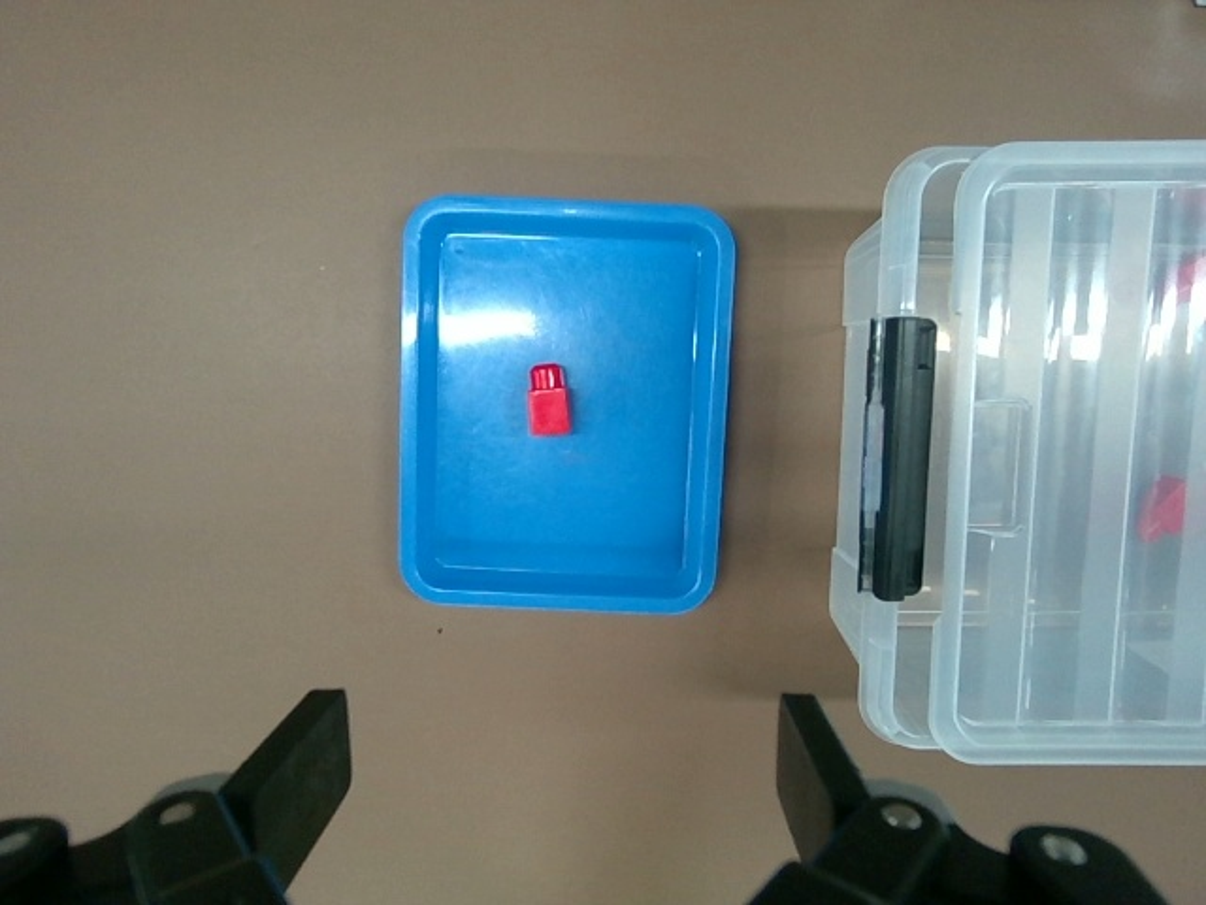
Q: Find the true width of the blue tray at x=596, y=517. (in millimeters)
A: 262 mm
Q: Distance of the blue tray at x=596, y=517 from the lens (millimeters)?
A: 631 mm
